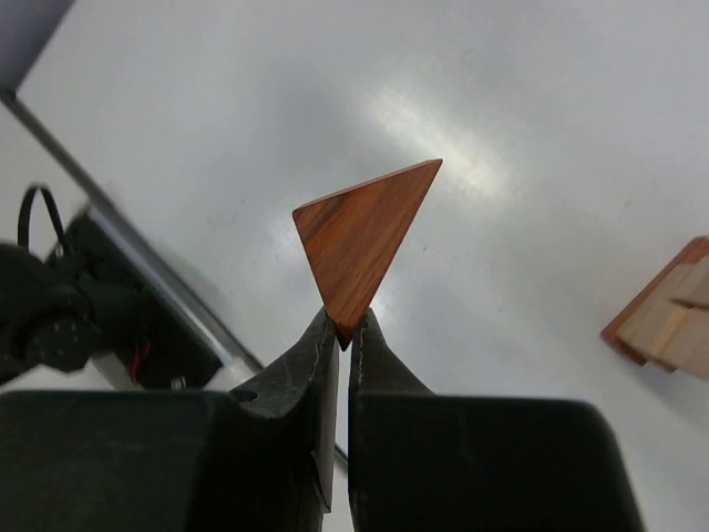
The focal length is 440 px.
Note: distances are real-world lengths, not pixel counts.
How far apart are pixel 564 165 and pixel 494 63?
9.2 cm

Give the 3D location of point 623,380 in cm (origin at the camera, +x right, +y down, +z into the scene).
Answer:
(17.9, 8.1, 29.8)

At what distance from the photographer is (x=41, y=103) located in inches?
17.08

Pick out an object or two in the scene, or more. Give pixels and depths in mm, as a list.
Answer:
- wood block tower [664, 317]: 233 mm
- reddish-brown wedge [360, 239]: 117 mm

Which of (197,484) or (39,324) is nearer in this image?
(197,484)

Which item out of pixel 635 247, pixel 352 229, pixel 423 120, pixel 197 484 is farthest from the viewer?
pixel 423 120

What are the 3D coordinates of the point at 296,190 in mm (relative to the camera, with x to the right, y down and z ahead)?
(-56, -61, 361)

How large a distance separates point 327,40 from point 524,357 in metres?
0.293

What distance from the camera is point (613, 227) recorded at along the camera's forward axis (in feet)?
0.984

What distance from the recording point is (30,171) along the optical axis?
1.400ft

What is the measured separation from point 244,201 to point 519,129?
22.7cm

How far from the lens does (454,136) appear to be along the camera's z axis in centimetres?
32.8

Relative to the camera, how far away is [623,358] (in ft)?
0.977

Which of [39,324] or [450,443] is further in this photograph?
[39,324]

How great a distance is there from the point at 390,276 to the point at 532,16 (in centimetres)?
21.7

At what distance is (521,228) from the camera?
1.035 feet

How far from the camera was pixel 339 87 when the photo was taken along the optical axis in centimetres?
35.1

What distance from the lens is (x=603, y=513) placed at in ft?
0.094
